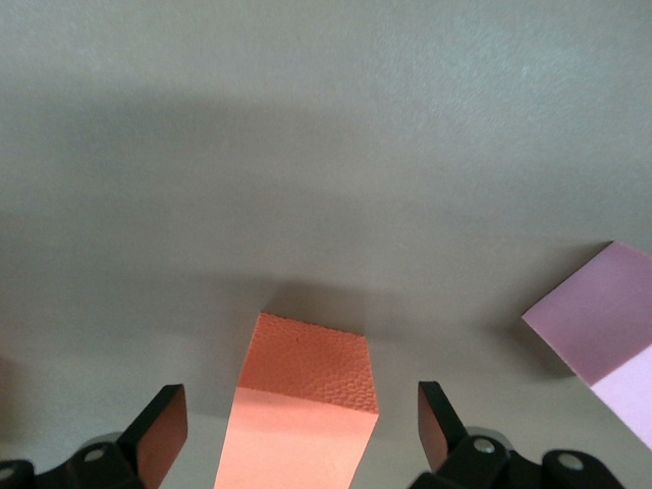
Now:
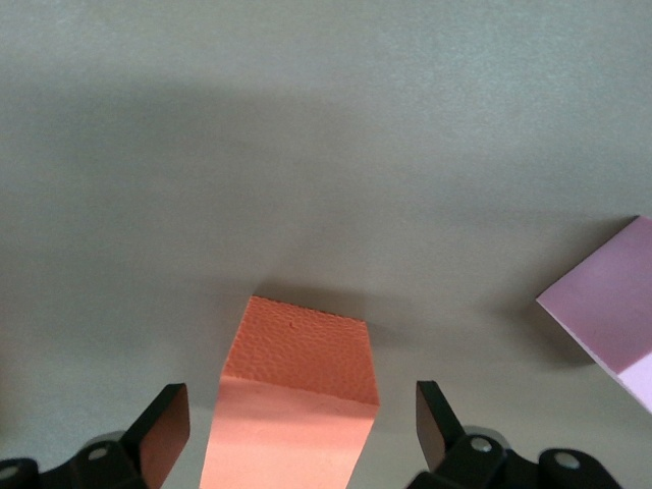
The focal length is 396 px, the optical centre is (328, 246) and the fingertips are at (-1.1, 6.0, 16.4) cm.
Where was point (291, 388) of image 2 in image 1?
[299, 399]
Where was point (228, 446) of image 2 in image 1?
[240, 452]
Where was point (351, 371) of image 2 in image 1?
[353, 383]
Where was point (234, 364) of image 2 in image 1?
[248, 376]
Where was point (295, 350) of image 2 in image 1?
[303, 364]
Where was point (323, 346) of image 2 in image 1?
[327, 360]
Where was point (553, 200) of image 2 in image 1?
[536, 226]
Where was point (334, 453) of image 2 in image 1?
[337, 458]
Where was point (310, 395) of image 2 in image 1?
[316, 405]
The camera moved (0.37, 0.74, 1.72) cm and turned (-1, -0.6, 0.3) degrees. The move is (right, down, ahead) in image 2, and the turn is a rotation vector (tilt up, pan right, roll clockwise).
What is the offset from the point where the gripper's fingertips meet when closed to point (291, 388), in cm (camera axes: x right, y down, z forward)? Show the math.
Match in image 1: (299, 399)
Lens distortion: small
Without the rotation = (299, 399) rotated by (1, 0.6, -0.3) degrees = (304, 391)
Shift in x = 304 − 291 = 13 px
Pixels from centre = 304 − 328 = -24 px
Depth = (focal length × move right − pixels from centre × move ahead) / shift = (396 × 0.37 − (-24) × 1.72) / 13 = (146.52 − (-41.28)) / 13 = 187.8 / 13 = 14.4 cm
Right of the camera = (x − centre x) × depth / focal length = (291 − 328) × 14.4 / 396 = -1.3 cm
Down from the camera = (y − centre y) × depth / focal length = (388 − 246) × 14.4 / 396 = 5.2 cm
From the fingertips = (right, down, depth) − fingertips = (-1.3, 5.2, 14.4) − (-1.1, 6.0, 16.4) = (-0.2, -0.8, -2.0) cm
Would closing now pinch that exact spot? yes
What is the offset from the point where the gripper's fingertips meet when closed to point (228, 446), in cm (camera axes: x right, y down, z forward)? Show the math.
Match in image 1: (240, 452)
Lens distortion: small
Without the rotation = (240, 452) rotated by (1, 0.6, -0.3) degrees = (246, 443)
Shift in x = 246 − 228 = 18 px
Pixels from centre = 246 − 328 = -82 px
Depth = (focal length × move right − pixels from centre × move ahead) / shift = (396 × 0.37 − (-82) × 1.72) / 18 = (146.52 − (-141.04)) / 18 = 287.56 / 18 = 16.0 cm
Right of the camera = (x − centre x) × depth / focal length = (228 − 328) × 16.0 / 396 = -4.0 cm
Down from the camera = (y − centre y) × depth / focal length = (446 − 246) × 16.0 / 396 = 8.1 cm
From the fingertips = (right, down, depth) − fingertips = (-4.0, 8.1, 16.0) − (-1.1, 6.0, 16.4) = (-2.9, 2.1, -0.4) cm
Would closing now pinch that exact spot? no
